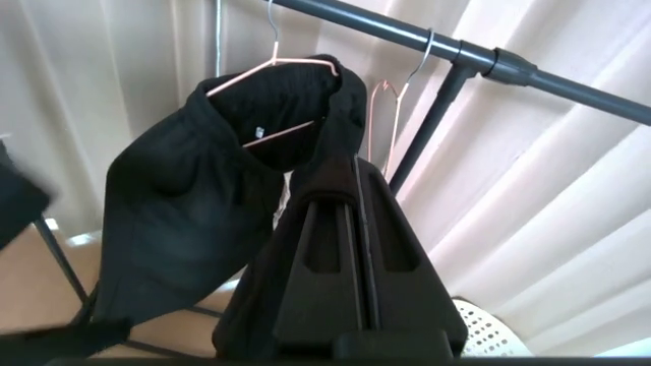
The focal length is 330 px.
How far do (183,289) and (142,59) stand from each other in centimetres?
47.3

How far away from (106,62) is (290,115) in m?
0.48

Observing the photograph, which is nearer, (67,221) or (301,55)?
(301,55)

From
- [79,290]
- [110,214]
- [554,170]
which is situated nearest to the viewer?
[110,214]

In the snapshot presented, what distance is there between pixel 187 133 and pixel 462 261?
2.888ft

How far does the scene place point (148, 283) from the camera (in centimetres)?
54.2

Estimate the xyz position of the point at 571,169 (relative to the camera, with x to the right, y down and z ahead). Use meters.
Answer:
(0.515, -0.027, 0.687)

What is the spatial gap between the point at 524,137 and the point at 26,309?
1.59m

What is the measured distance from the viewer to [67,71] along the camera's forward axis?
0.73 m

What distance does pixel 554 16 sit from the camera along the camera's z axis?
1.758ft

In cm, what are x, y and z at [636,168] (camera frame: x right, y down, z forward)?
(61.6, -2.7, 64.9)

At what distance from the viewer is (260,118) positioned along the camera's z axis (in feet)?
1.65

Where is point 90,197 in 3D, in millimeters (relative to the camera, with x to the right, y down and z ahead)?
(-784, 52, 1106)

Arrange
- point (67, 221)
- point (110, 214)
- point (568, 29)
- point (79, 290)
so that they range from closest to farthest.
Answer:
1. point (110, 214)
2. point (568, 29)
3. point (79, 290)
4. point (67, 221)

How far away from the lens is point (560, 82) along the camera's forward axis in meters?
0.37

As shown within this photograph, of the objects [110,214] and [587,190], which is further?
[587,190]

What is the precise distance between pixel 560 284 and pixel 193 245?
1.01 m

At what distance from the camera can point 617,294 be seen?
0.91 m

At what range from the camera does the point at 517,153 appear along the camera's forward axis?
2.200 ft

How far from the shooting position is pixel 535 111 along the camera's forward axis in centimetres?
61.2

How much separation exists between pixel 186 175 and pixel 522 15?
23.23 inches

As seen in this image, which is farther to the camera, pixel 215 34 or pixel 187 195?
pixel 215 34

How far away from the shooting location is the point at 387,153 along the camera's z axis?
0.73m
